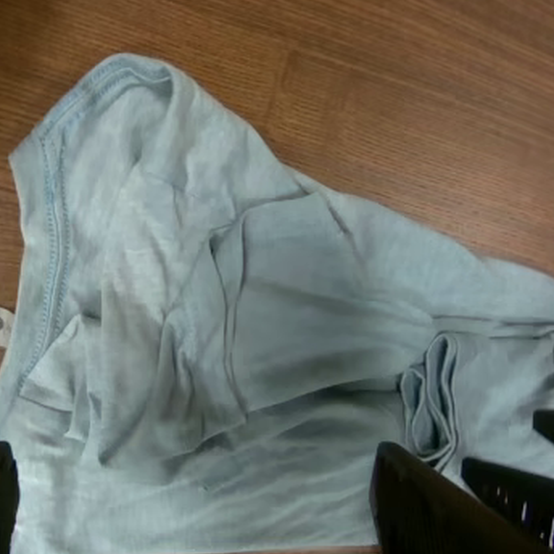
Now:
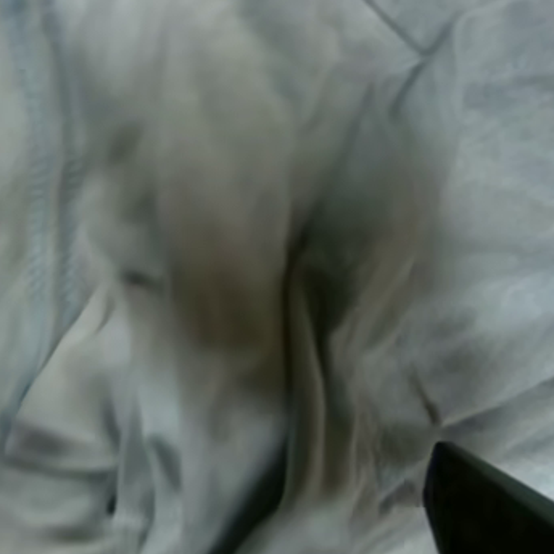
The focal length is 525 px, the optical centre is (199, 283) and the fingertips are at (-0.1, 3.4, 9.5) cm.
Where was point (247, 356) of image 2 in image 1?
[139, 354]
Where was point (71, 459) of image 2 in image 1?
[51, 401]
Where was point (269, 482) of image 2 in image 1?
[141, 413]
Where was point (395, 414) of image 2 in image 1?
[219, 399]
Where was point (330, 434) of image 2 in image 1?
[172, 395]
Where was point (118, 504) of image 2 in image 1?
[71, 427]
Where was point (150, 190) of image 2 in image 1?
[100, 277]
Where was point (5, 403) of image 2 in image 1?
[23, 370]
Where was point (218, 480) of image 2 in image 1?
[118, 413]
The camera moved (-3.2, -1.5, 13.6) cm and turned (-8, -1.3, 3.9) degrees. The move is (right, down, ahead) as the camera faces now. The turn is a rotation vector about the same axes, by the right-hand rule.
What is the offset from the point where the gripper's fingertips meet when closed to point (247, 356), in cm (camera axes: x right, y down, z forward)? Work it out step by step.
Match in image 1: (139, 354)
Lens distortion: small
With the camera's turn undone = (139, 354) rotated by (8, 1.3, -3.9) degrees = (154, 284)
Shift in x = 154 - 247 = -93 px
Pixels from centre = 154 - 199 = -45 px
Depth = (focal length * move right - pixels from centre * move ahead) / shift = (525 * (-3.2) - (-45) * 13.6) / (-93) = (-1680 - (-612)) / (-93) = -1068 / (-93) = 11.5 cm
Right of the camera = (x - centre x) * depth / focal length = (247 - 199) * 11.5 / 525 = 1.1 cm
Down from the camera = (y - centre y) * depth / focal length = (356 - 283) * 11.5 / 525 = 1.6 cm
Offset = (right, down, depth) - fingertips = (1.1, 1.6, 11.5) - (-0.1, 3.4, 9.5) = (1.2, -1.8, 2.0) cm
Between the fingers? no
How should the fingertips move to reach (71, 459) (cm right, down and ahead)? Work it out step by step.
Match in image 1: (51, 401)
Lens distortion: small
With the camera's turn undone = (51, 401) rotated by (8, 1.3, -3.9) degrees = (73, 334)
Shift in y = 334 - 459 = -125 px
Pixels from centre = 334 - 283 = 51 px
Depth = (focal length * move down - pixels from centre * move ahead) / shift = (525 * (-1.5) - 51 * 13.6) / (-125) = (-787.5 - 693.6) / (-125) = -1481.1 / (-125) = 11.8 cm
Right of the camera = (x - centre x) * depth / focal length = (71 - 199) * 11.8 / 525 = -2.9 cm
Down from the camera = (y - centre y) * depth / focal length = (459 - 283) * 11.8 / 525 = 4.0 cm
Offset = (right, down, depth) - fingertips = (-2.9, 4.0, 11.8) - (-0.1, 3.4, 9.5) = (-2.8, 0.6, 2.3) cm
Between the fingers? no
